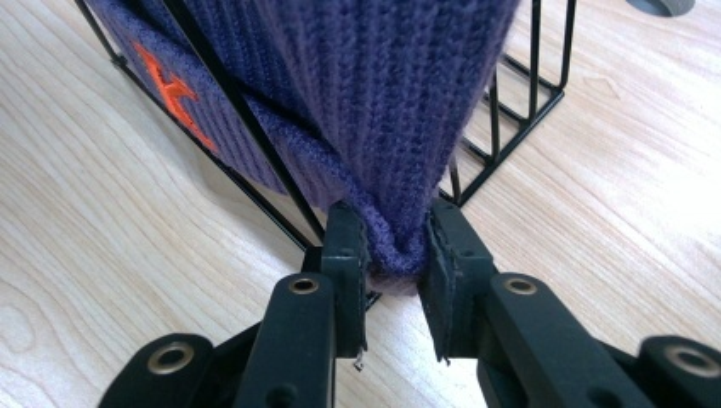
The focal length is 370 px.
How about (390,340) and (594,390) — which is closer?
(594,390)

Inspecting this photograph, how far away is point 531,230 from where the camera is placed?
171mm

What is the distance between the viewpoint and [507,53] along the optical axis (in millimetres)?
211

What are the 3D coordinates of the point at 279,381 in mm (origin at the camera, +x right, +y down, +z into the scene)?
(-10, 23, 48)

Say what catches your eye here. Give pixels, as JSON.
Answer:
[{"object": "orange letter", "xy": [170, 90]}, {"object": "beanie", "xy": [373, 109]}, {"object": "rack", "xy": [255, 135]}]

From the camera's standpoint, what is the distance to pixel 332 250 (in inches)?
2.90

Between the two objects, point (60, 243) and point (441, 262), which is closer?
point (441, 262)

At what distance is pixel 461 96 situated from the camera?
0.063 metres

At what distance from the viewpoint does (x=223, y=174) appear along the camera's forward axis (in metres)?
0.179

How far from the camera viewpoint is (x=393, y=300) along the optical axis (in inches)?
6.18

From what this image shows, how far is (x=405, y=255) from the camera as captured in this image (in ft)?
0.280

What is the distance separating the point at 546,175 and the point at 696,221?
0.071 metres

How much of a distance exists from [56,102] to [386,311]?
20.1 centimetres

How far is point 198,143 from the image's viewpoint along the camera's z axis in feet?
0.605

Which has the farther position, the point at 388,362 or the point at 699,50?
the point at 699,50

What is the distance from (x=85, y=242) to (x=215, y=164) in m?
0.066

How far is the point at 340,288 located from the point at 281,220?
0.103m

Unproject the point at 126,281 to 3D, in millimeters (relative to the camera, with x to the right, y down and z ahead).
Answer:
(-100, 34, 158)
